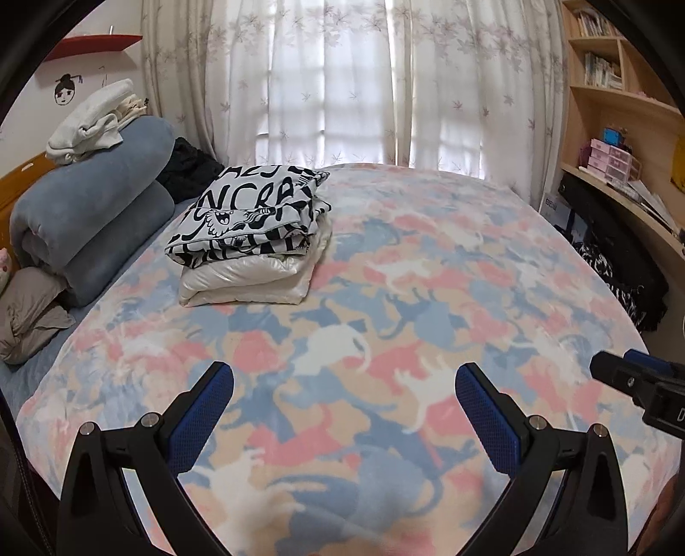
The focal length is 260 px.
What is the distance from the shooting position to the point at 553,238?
71.2 centimetres

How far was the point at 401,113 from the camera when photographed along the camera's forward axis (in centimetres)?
112.2

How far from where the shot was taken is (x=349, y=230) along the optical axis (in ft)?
2.37

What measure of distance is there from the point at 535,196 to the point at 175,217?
174.9 centimetres

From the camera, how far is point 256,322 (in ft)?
1.54

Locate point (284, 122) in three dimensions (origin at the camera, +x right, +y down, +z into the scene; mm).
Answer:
(-307, -908, 1202)

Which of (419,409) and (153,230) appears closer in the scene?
(419,409)

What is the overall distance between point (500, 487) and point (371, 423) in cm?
20.2

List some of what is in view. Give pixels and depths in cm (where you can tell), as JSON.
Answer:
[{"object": "desk", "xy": [631, 195]}, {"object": "rolled blue-grey quilt", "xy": [89, 214]}, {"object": "folded shiny white garment", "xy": [253, 275], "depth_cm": 46.2}, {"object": "black garment", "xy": [187, 171], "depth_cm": 106.6}, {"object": "bed", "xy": [428, 300], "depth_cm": 50.3}, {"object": "folded black-and-white lettered garment", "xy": [253, 214], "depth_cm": 48.2}]

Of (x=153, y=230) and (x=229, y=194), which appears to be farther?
(x=153, y=230)

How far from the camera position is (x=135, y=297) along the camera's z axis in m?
0.53

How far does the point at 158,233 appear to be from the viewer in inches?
30.68

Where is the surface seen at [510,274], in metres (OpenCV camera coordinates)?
(0.430, -0.037, 0.567)

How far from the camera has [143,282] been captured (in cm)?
57.5

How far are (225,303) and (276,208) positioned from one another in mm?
221

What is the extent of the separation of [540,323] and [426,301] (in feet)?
0.87

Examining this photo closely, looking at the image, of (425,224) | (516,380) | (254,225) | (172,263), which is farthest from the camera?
(425,224)

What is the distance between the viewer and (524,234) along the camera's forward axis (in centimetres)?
72.8
